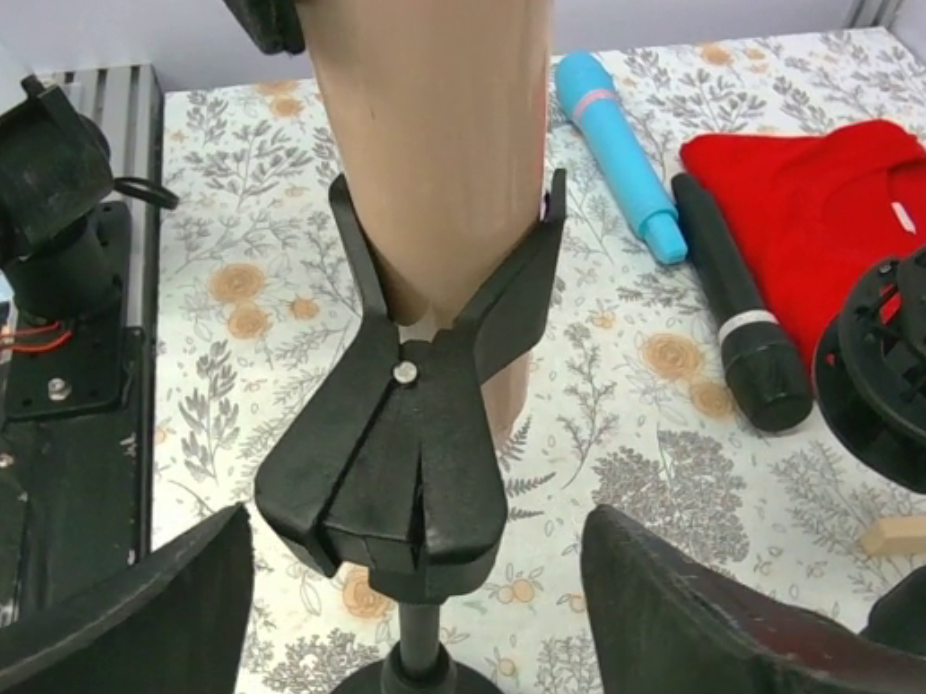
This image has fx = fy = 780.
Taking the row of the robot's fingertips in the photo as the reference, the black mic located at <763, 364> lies above it.
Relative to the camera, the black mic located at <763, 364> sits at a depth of 45cm.
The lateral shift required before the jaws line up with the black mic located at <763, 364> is 20cm to the right.
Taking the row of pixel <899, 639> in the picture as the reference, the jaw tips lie above it.
